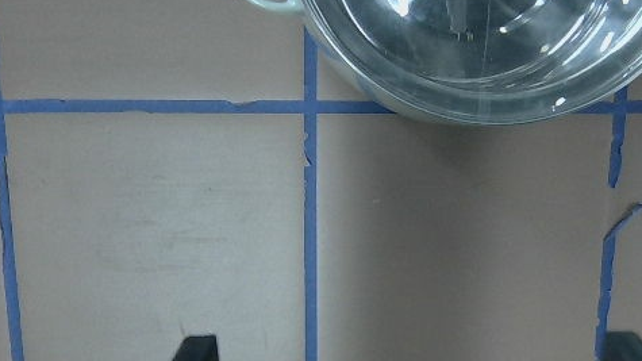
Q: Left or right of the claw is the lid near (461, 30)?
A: Right, no doubt.
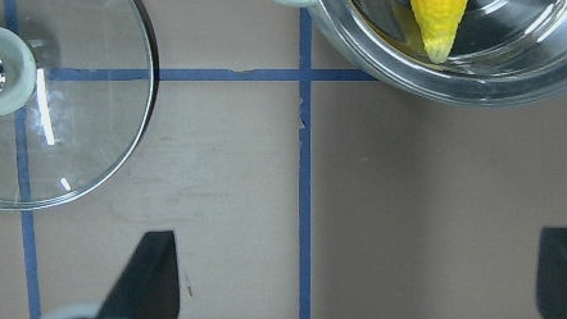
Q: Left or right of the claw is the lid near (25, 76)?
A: Left, no doubt.
